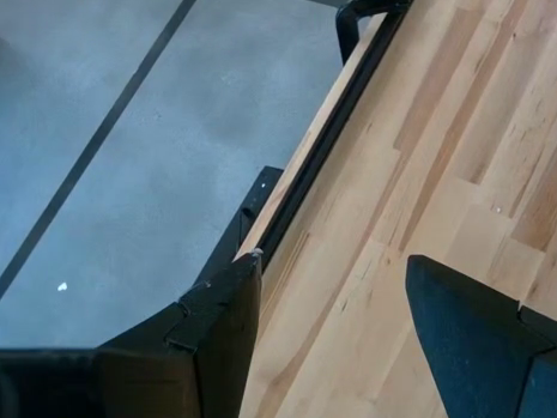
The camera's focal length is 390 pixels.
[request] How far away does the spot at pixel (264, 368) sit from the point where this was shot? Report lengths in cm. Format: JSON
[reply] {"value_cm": 45.6}
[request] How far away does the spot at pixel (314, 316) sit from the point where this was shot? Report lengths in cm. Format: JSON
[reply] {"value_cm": 45.7}
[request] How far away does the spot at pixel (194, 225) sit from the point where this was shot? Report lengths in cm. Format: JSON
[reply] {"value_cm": 155.0}
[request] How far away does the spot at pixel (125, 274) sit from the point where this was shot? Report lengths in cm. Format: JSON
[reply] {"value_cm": 157.6}
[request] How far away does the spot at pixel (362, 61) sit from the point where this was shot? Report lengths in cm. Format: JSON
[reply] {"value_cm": 52.6}
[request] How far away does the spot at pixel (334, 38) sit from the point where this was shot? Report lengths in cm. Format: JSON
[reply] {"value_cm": 162.3}
